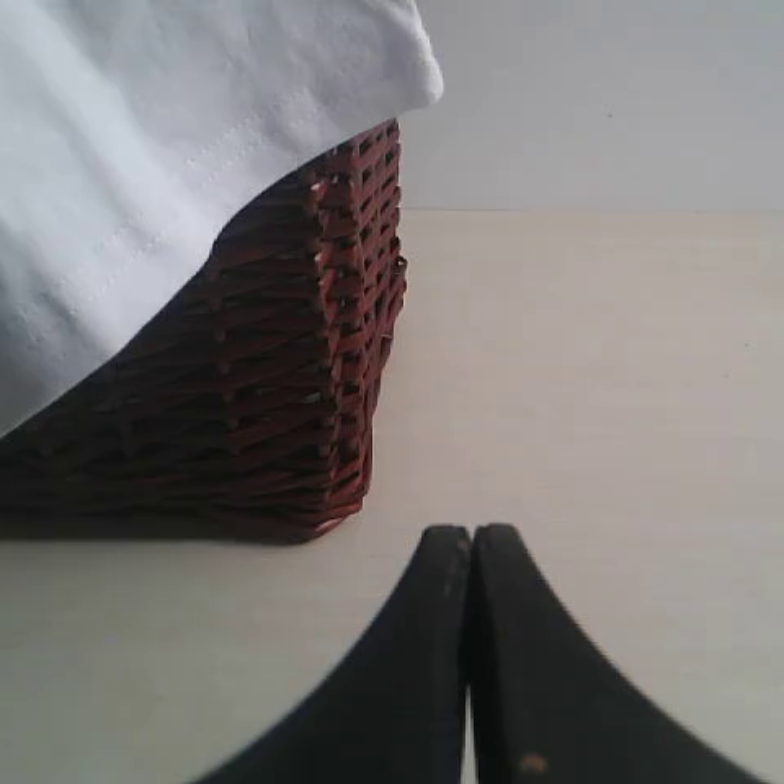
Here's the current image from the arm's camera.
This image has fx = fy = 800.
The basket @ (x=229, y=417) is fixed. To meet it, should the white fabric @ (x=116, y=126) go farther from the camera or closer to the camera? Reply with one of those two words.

farther

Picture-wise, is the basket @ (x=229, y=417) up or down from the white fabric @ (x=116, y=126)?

down

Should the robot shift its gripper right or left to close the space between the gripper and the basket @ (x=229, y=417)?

left

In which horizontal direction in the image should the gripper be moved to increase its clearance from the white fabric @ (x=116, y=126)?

right

